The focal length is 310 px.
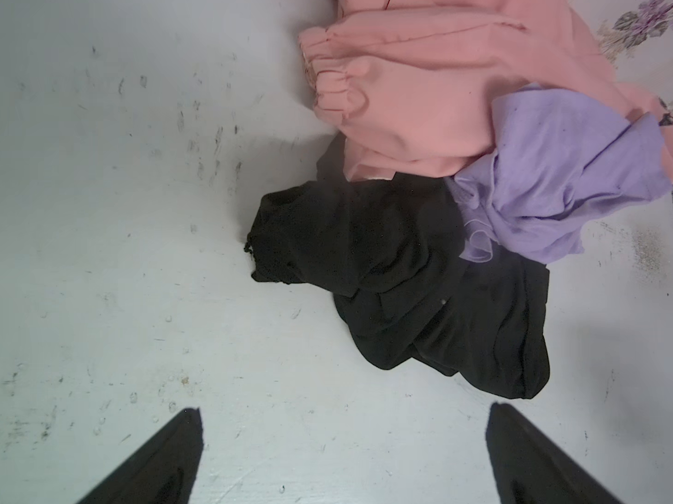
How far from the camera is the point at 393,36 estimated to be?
0.245m

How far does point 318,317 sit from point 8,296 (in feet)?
0.590

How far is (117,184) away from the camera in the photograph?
0.202 m

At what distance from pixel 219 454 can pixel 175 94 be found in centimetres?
23.1

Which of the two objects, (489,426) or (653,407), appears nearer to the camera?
(489,426)

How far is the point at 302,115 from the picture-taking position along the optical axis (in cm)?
26.4

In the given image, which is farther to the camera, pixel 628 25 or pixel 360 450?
pixel 628 25

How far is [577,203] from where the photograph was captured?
0.305m

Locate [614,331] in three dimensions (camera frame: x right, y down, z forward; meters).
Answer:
(0.401, 0.107, 0.432)

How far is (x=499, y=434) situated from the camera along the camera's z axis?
3.50 inches

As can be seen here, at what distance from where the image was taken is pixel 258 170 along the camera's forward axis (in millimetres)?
242

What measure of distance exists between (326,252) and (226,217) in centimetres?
7.8

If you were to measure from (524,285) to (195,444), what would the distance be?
33.5 cm

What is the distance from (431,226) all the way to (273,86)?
0.171m

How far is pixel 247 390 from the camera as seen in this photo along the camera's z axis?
21.8 cm

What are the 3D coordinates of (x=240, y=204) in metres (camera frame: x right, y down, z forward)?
(-0.071, -0.033, 0.232)

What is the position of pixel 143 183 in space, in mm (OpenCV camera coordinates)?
(-125, -42, 207)

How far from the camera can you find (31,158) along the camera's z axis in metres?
0.185

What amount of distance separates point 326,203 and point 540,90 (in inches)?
7.99

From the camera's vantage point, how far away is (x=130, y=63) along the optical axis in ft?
0.700

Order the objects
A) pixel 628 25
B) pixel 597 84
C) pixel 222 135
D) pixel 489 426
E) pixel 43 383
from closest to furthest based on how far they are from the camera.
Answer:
pixel 489 426, pixel 43 383, pixel 222 135, pixel 597 84, pixel 628 25

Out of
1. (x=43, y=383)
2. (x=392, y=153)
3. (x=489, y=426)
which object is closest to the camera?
(x=489, y=426)

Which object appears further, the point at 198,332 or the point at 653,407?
the point at 653,407
